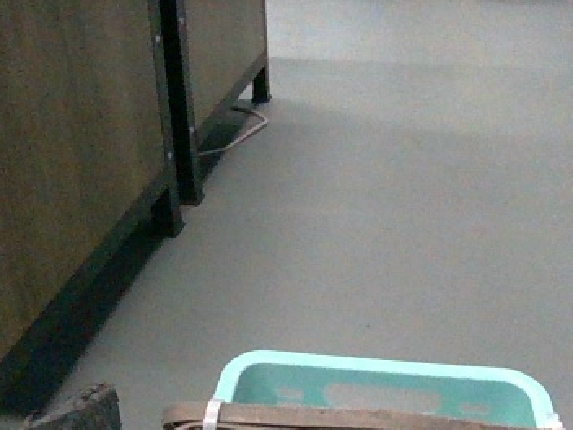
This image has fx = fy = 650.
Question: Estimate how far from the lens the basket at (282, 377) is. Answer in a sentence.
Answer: The picture puts the basket at (282, 377) at a depth of 591 mm.

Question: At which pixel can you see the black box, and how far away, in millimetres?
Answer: I can't tell, because I don't see any black box.

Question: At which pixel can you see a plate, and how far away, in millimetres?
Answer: I'd need a view that shows the plate, and this one doesn't.

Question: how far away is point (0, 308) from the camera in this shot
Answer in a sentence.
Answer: The distance from the camera to point (0, 308) is 667 mm.

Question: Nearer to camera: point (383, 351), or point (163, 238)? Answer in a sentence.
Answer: Comparing point (383, 351) and point (163, 238), the smaller distance from the camera belongs to point (383, 351).

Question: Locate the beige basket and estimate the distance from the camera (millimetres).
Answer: I can't answer that: there isn't a beige basket in the photo.

